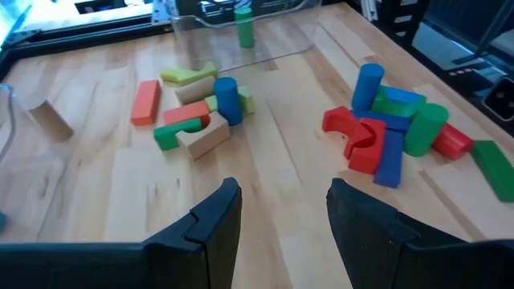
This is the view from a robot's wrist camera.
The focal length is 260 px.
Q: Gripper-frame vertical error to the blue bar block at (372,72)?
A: up by 3.2 cm
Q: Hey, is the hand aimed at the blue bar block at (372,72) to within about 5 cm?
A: no
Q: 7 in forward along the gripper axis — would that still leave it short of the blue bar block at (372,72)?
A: yes
